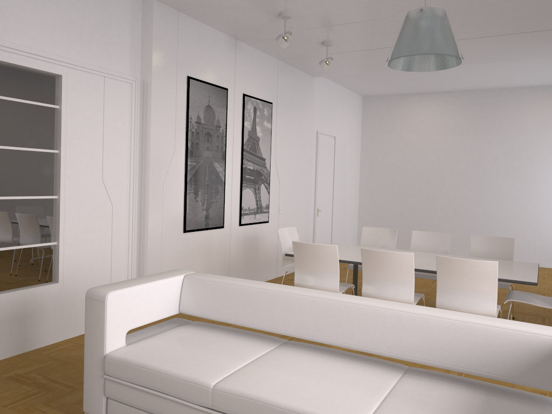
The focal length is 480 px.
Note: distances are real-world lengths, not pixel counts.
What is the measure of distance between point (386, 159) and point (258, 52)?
501 cm

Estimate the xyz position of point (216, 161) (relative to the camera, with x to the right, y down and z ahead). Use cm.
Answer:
(-73, -43, 593)

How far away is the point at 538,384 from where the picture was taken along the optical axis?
7.11 ft

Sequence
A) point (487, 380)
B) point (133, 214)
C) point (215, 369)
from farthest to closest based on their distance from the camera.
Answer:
point (133, 214), point (487, 380), point (215, 369)

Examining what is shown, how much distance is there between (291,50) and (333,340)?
489 centimetres

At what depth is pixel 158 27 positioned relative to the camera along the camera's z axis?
16.3 ft

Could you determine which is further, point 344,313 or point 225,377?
point 344,313

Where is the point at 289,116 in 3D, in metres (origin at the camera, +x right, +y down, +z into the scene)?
(0.22, -1.28, 7.57)

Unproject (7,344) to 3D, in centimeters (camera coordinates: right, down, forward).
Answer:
(-218, 120, 387)

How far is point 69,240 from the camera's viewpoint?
434 centimetres

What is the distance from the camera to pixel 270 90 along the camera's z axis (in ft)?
23.0

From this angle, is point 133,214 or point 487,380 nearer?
point 487,380

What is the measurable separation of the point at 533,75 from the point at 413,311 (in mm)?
7524

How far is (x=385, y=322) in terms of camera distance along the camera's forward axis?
8.31ft

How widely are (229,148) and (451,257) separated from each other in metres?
3.25

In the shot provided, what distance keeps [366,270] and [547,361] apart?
224cm

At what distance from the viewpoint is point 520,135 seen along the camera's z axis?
9.40 m

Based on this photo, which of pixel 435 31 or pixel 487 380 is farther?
pixel 487 380

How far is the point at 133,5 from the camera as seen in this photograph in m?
4.87

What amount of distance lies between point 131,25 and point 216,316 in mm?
3285

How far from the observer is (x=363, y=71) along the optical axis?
7753 mm

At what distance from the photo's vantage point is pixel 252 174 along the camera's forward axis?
6640mm

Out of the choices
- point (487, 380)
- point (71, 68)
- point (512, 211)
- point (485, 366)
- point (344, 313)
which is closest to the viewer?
point (485, 366)
